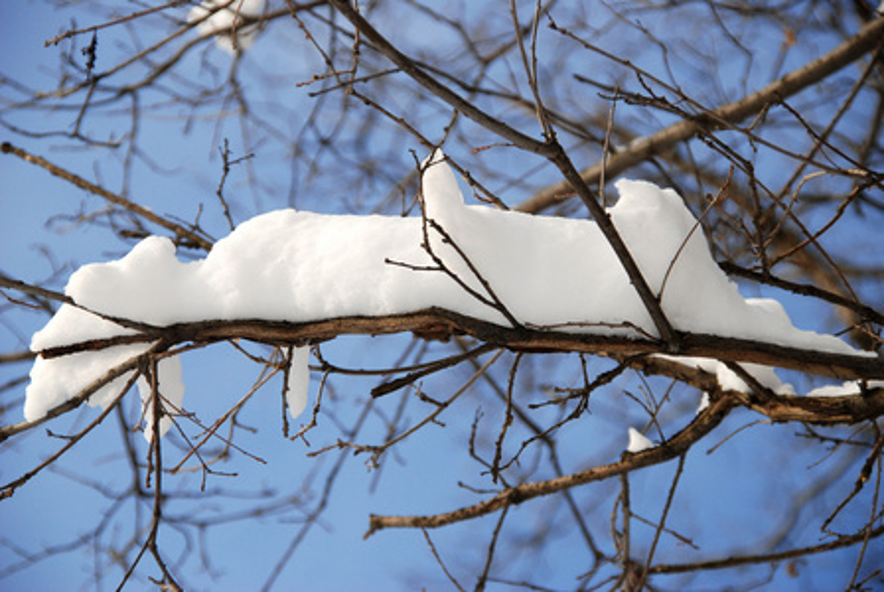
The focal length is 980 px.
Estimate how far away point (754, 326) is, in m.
0.878
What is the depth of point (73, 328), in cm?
94.0
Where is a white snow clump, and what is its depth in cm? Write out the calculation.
Position in the image: (368, 283)
Opposite edges: (36, 336), (841, 342)
Apparent size = sqrt((841 - 36)^2 + (342 - 336)^2) = 805 px
Actual size ≈ 72.0 cm
Distance from the camera = focal length * actual size / apparent size = 980 * 72.0 / 805 = 87.7 cm
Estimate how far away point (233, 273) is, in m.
0.901
